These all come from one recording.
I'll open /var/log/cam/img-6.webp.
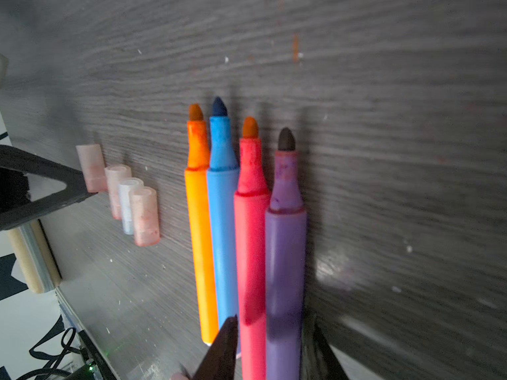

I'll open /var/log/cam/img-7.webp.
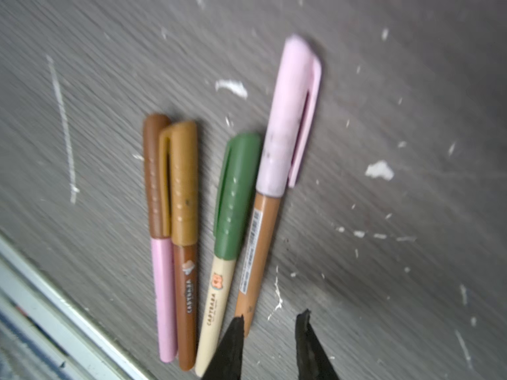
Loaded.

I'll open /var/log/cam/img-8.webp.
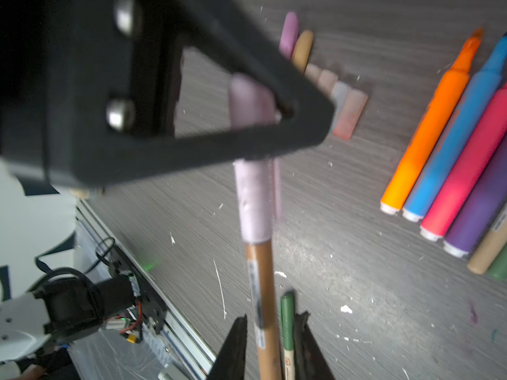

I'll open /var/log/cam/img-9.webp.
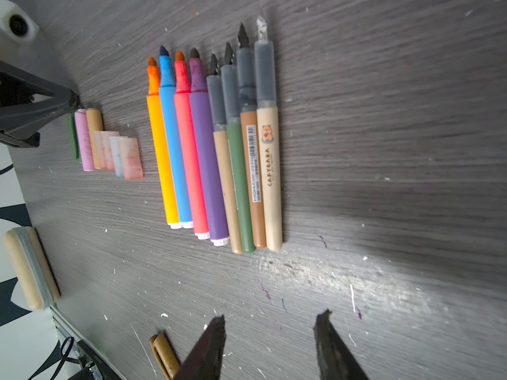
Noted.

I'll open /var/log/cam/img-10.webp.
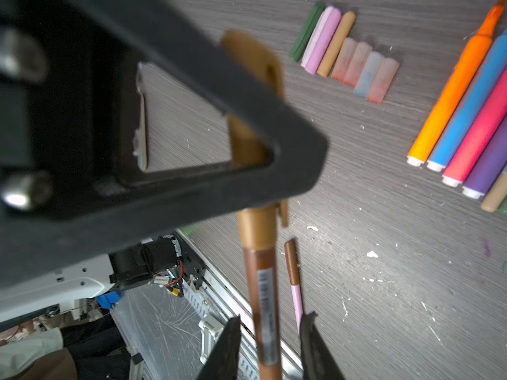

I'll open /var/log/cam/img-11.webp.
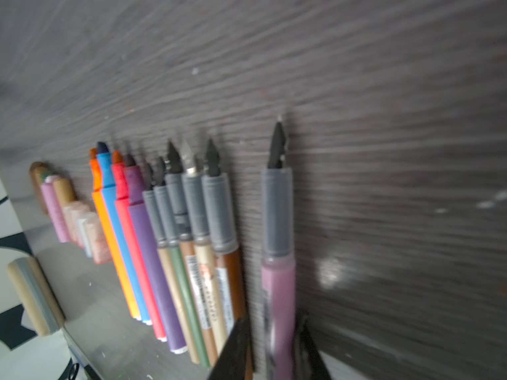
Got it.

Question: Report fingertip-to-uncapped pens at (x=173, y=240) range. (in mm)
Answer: 62

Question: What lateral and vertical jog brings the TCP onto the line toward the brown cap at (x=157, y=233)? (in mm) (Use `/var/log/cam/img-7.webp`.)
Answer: 58 left, 21 up

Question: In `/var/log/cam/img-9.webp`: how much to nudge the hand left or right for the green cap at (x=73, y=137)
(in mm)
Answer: 223 left

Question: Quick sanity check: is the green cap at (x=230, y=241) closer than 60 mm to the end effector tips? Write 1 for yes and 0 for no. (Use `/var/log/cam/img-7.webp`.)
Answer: 1

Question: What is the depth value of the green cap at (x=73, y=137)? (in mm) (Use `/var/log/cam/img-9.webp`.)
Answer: 254

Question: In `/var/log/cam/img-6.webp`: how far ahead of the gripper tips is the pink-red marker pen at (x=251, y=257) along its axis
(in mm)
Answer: 9

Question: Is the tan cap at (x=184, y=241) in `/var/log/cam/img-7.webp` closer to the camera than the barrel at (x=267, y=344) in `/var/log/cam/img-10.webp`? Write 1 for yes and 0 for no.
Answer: 0

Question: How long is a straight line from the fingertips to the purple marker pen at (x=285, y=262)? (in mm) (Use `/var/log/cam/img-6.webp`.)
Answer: 33

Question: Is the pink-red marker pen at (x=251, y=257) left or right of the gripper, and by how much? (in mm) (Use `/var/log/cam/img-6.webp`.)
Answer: 8 left

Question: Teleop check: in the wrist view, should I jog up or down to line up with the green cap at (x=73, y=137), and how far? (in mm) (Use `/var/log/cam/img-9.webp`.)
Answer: 34 up

